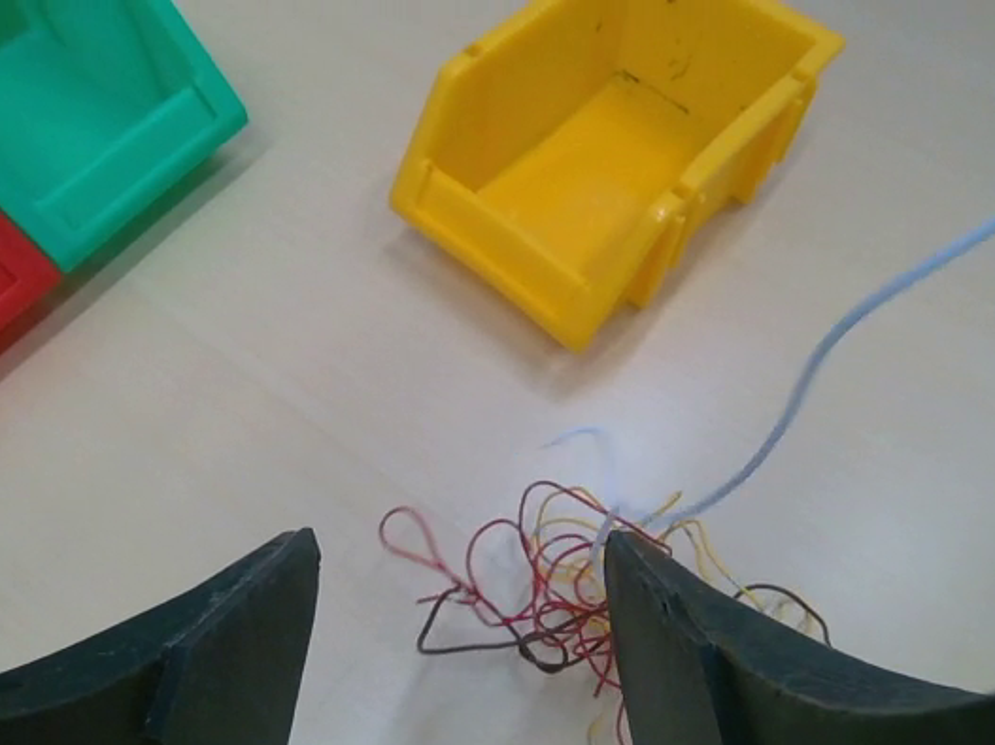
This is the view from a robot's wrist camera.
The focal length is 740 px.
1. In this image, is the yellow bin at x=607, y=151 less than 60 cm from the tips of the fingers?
Yes
